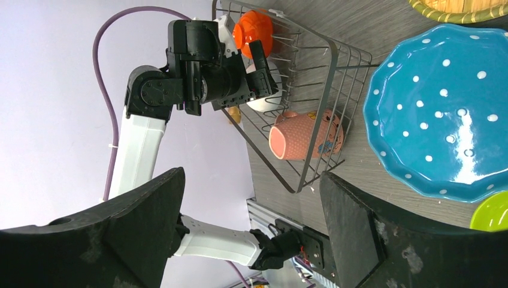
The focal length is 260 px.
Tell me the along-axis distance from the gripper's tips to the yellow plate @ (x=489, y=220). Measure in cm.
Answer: 3.1 cm
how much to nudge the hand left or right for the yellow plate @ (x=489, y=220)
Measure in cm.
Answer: right: 25.3 cm
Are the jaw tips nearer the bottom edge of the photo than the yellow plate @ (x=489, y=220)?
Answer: no
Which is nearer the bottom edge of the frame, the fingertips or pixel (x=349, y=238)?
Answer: pixel (x=349, y=238)
